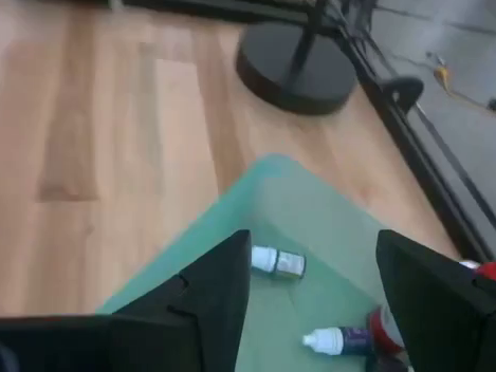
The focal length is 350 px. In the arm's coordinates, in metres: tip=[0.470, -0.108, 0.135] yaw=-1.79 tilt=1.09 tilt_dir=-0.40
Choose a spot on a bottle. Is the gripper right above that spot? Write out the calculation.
Bottle: pixel (334, 340)
Going straight down, the gripper lands at: (220, 354)
Error right in the image ≈ 0.071 m
Error up in the image ≈ 0.011 m
Image right, in the arm's axes = (cos(yaw), sin(yaw)) = (cos(-1.79), sin(-1.79)) = (-0.217, -0.976)
Image up, in the arm's axes = (-sin(yaw), cos(yaw)) = (0.976, -0.217)
Move = error right × image right + error up × image up = 0.071 × (-0.217, -0.976) + 0.011 × (0.976, -0.217) = (-0.005, -0.072) m
Goal = tip + move = (0.470, -0.108) + (-0.005, -0.072) = (0.465, -0.180) m
Length of the move = √((-0.005)² + (-0.072)²) = 0.072 m
Lined up (within 0.02 m)? 0.072 ≥ 0.02, so no
